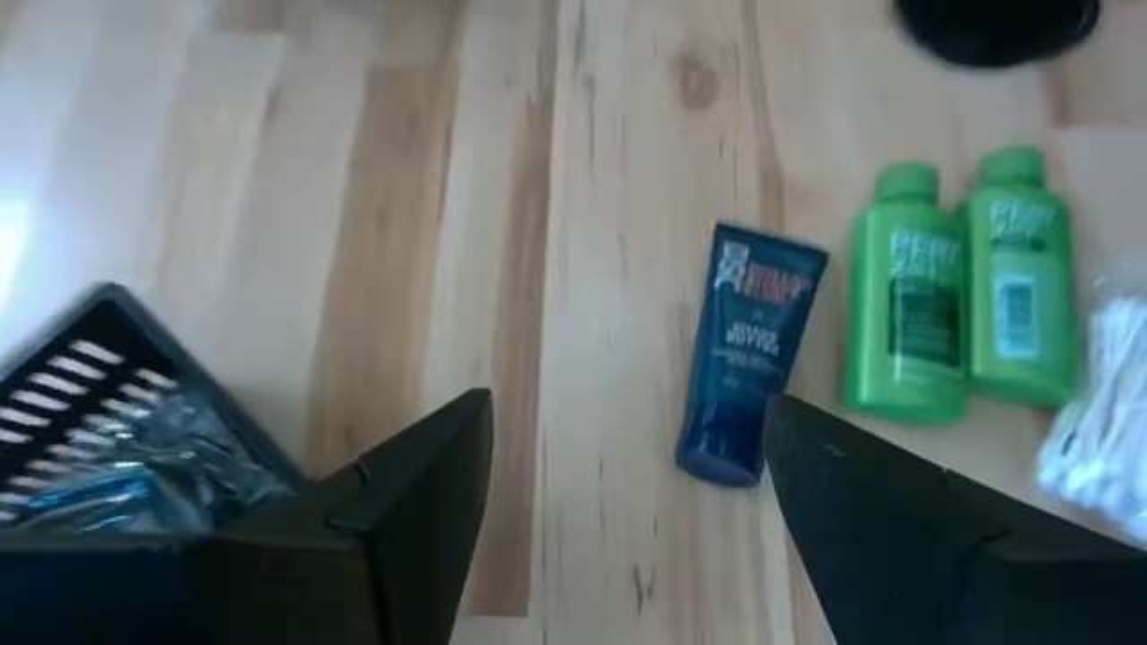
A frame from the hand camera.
Can I get the width of the navy tube at (750, 350)? I need it in cm. Just the number. -> 3.4
Distance between the black basket at (108, 430) and the navy tube at (750, 350) please
I need it in cm. Just the number. -> 21.8
